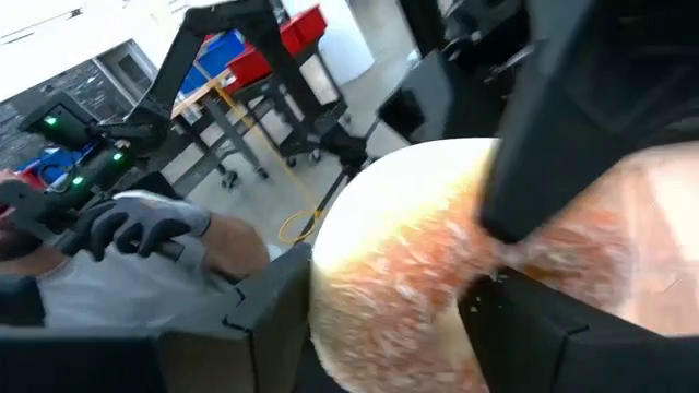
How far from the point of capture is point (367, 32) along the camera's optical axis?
5.043 m

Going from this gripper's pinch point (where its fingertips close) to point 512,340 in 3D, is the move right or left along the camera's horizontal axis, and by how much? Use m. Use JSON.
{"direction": "right", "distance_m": 0.023}

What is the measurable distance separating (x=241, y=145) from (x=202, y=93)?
2.131 ft

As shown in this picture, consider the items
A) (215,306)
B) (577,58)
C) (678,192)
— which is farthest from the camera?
(678,192)

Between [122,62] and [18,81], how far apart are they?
0.948 meters

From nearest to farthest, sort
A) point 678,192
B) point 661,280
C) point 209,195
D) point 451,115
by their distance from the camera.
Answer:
point 451,115 < point 661,280 < point 678,192 < point 209,195

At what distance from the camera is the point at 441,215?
0.271 feet

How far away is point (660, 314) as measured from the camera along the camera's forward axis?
0.323 meters

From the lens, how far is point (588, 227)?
85 mm

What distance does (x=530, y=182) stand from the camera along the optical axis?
0.276ft

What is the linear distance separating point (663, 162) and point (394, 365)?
1.744ft

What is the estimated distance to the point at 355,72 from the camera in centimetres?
434.9

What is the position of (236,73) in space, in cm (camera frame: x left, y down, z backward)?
(91.1, -100.5, -284.2)

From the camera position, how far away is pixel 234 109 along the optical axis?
3.355 m

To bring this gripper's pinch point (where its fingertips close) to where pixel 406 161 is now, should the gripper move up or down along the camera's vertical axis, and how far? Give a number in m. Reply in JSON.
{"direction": "up", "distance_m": 0.028}

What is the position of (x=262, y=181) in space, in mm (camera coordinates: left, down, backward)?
(854, -163, -3481)

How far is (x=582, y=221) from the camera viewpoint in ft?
0.280

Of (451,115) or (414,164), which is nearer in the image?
(414,164)

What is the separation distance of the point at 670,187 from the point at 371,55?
4.453 metres

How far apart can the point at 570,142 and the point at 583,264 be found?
0.030 metres

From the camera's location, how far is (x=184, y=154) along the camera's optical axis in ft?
11.643

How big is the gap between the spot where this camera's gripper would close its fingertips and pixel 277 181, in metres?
3.280

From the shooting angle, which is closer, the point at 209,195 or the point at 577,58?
the point at 577,58

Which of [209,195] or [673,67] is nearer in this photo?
[673,67]

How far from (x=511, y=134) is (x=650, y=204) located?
0.448 m

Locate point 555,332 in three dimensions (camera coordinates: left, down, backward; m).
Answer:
(-0.035, 0.023, -0.060)

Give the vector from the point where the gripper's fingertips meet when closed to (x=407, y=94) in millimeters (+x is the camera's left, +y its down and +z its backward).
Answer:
(-17, -68, -59)
